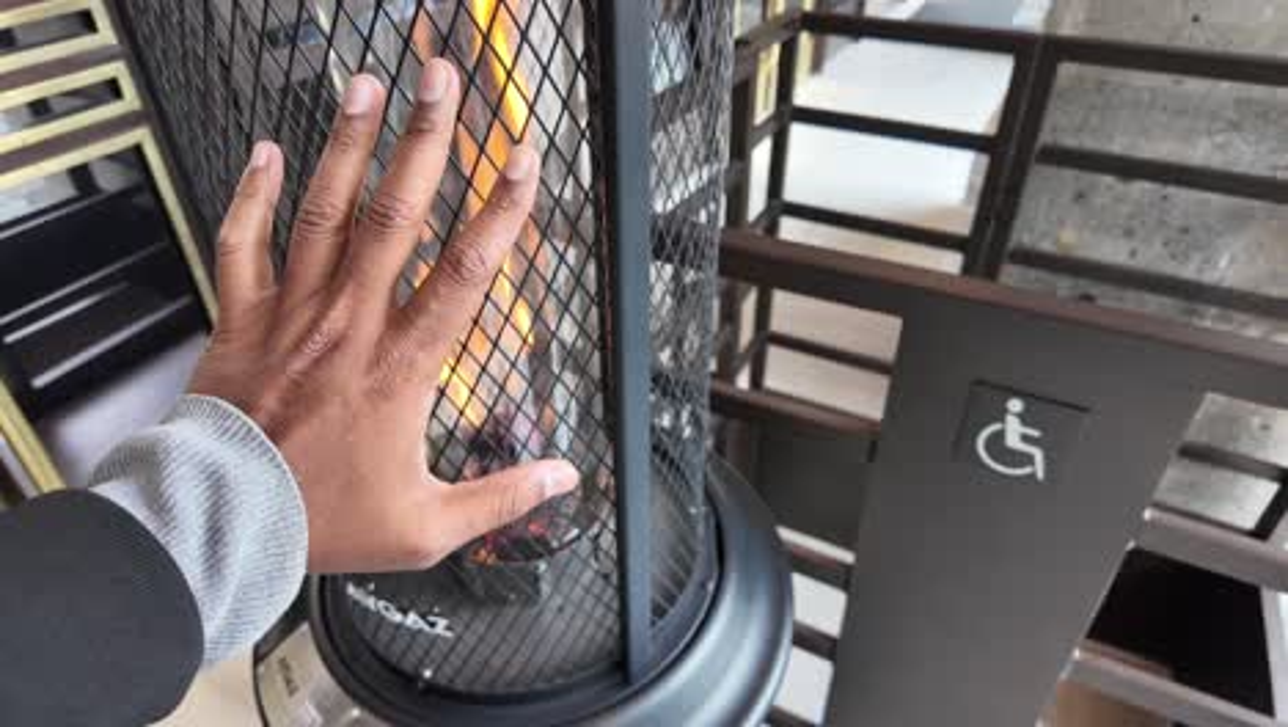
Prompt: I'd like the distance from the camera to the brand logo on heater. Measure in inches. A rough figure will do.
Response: 31 in

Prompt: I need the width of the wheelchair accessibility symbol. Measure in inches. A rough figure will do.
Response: 2 in

